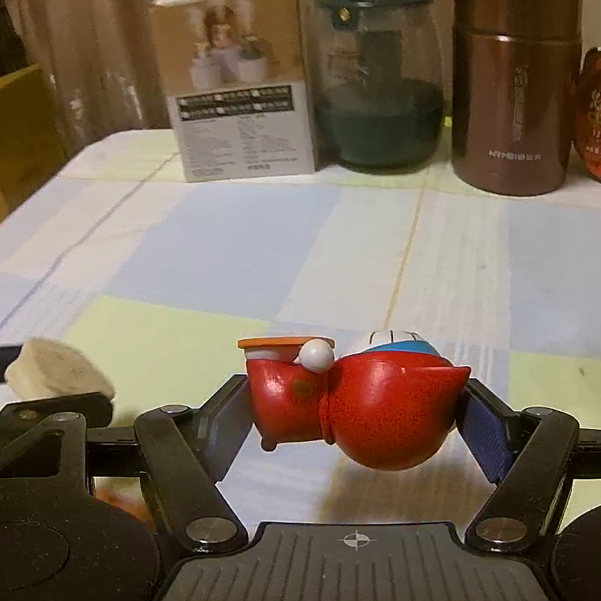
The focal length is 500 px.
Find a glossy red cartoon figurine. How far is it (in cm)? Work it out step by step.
Location: (384, 400)
Endpoints: (254, 407), (459, 396)
Span in the image = √((459 - 254)² + (407 - 396)²) = 205 px
Physical span ≈ 5.3 cm
Distance from the camera = focal length · physical span / span in the image = 500 · 5.3 / 205 = 12.9 cm
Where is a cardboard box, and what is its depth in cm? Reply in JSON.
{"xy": [230, 40], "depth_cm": 38.1}
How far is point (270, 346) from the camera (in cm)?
13.0
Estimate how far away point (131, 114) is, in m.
1.508
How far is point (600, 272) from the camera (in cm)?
32.2
